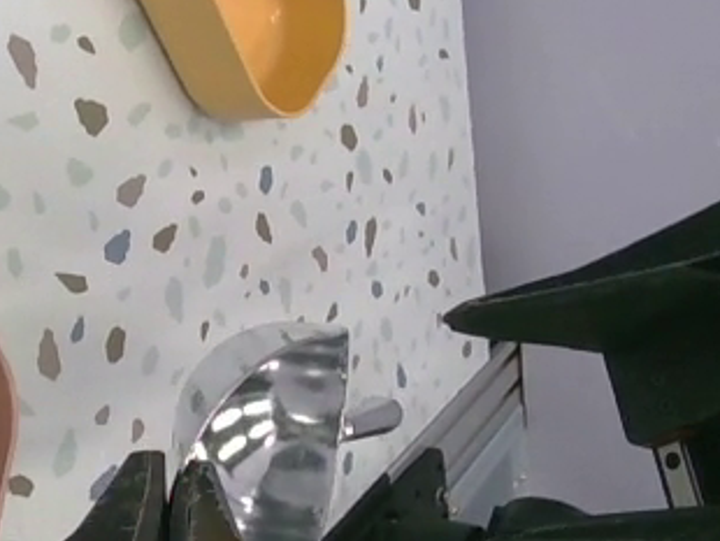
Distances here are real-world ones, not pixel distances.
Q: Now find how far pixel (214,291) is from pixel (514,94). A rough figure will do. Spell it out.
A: four hundred seven millimetres
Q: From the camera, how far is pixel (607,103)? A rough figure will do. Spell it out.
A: seven hundred forty-five millimetres
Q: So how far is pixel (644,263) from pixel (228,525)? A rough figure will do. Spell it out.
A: two hundred twenty-seven millimetres
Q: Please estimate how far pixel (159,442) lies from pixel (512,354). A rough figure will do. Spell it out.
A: four hundred eighty-three millimetres
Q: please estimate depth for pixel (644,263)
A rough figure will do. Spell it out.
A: three hundred five millimetres
